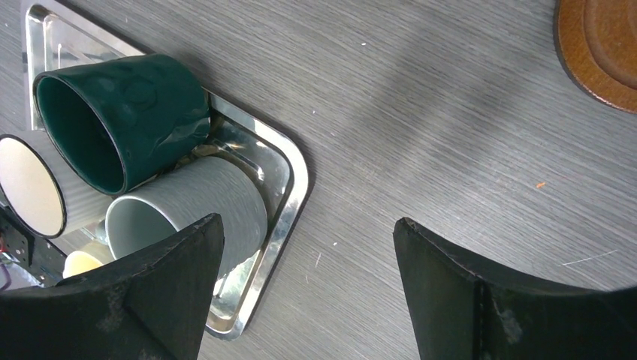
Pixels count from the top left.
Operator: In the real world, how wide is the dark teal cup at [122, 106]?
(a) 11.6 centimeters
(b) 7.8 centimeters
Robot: a
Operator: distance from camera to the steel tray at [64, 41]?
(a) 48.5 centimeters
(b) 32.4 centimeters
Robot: b
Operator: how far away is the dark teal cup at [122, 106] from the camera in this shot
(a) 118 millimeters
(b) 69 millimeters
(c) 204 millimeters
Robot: c
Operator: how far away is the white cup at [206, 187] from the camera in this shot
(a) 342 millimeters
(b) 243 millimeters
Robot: b
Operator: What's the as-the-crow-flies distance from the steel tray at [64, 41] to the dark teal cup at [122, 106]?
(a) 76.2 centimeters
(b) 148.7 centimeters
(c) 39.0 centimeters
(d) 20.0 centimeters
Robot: d
